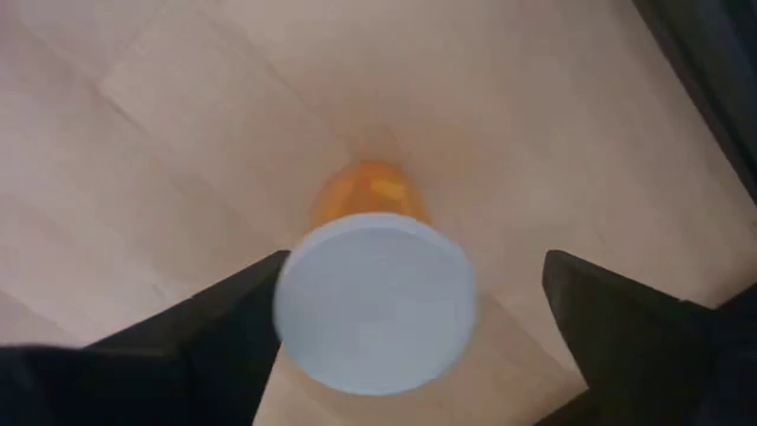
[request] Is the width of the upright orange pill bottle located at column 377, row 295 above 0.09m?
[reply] no
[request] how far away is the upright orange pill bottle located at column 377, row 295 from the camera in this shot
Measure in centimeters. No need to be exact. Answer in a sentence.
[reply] The camera is separated from the upright orange pill bottle located at column 377, row 295 by 8cm.
